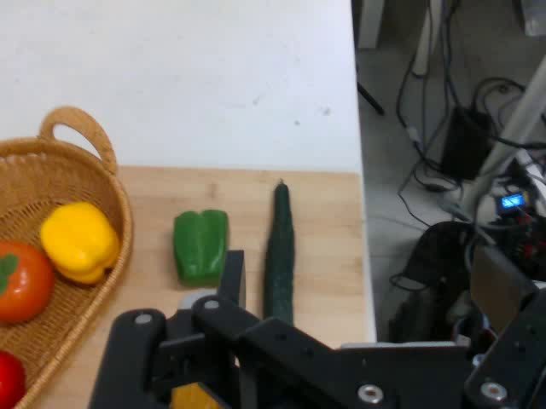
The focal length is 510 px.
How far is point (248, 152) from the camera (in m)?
0.687
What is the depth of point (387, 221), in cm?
130.4
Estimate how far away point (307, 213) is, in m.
0.636
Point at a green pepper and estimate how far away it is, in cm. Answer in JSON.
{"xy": [200, 245], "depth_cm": 55.4}
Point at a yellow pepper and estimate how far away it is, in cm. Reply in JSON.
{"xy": [79, 241], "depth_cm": 54.2}
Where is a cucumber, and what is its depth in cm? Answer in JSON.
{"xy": [279, 256], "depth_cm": 58.0}
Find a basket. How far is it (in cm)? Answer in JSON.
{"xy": [26, 204], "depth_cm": 63.0}
